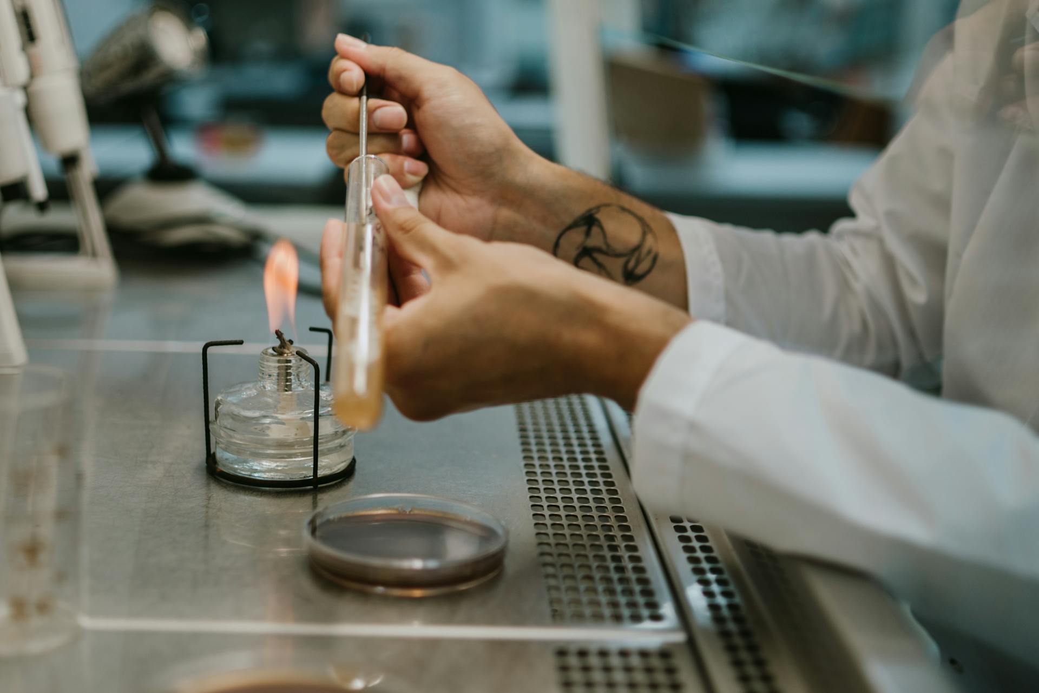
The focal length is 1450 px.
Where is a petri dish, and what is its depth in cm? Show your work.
Location: (405, 543)
Edges: (306, 541), (505, 548)
Apparent size = sqrt((505 - 306)^2 + (548 - 541)^2) = 199 px
Physical size ≈ 9.4 cm
Depth = focal length * physical size / apparent size = 1450 * 9.4 / 199 = 68.5 cm
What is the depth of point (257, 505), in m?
0.729
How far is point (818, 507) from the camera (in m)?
0.645
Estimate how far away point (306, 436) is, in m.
0.744
